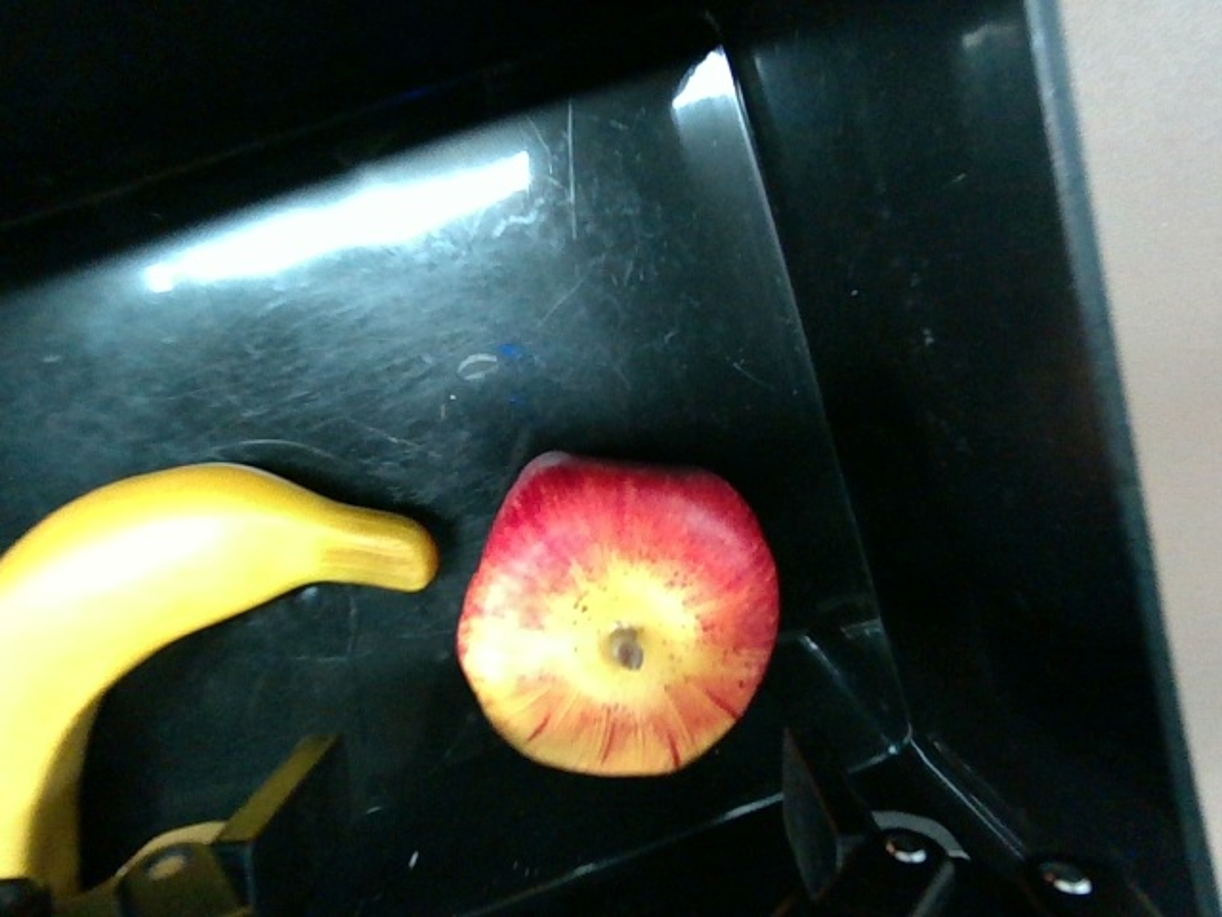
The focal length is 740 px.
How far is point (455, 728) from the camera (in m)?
0.21
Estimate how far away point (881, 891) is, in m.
0.10
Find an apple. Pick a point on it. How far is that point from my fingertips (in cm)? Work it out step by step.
Where the fingertips would meet: at (570, 746), depth ≈ 16.4 cm
Apple: at (621, 616), depth ≈ 14.2 cm
Forward = object depth - fingertip depth = 14.2 - 16.4 = -2.2 cm
Right of the fingertips ≈ 1.1 cm
Down from the fingertips ≈ -3.4 cm
Total distance = √(forward² + right² + down²) = √((-2.2)² + 1.1² + (-3.4)²) = 4.2 cm
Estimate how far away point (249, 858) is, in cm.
11.3
